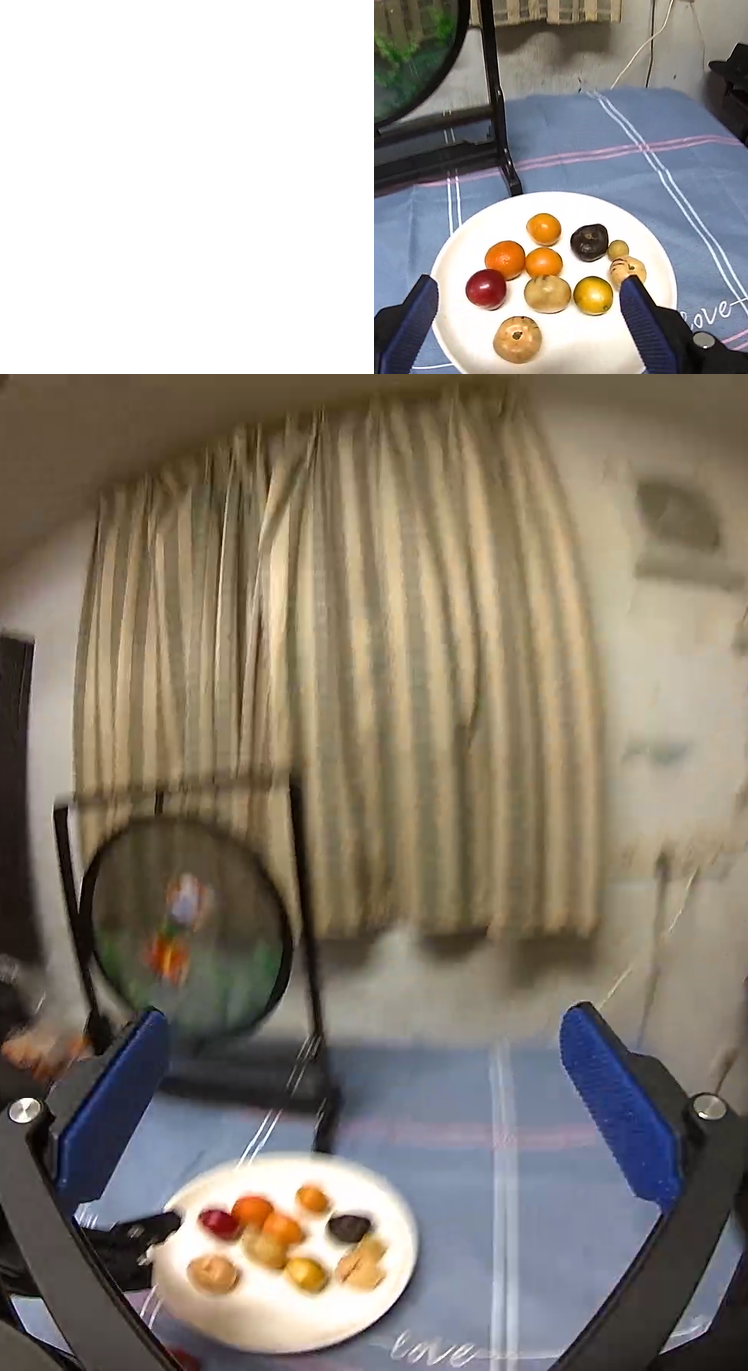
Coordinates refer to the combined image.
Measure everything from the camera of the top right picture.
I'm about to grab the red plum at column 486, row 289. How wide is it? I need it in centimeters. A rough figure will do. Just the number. 4
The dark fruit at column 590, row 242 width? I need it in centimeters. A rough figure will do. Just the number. 4
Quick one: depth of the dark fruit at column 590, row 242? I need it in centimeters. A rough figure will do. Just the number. 33
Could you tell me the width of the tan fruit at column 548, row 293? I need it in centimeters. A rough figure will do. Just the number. 5
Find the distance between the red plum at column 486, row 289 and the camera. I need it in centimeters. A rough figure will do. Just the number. 28
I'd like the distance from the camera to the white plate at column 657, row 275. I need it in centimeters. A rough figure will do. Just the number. 30
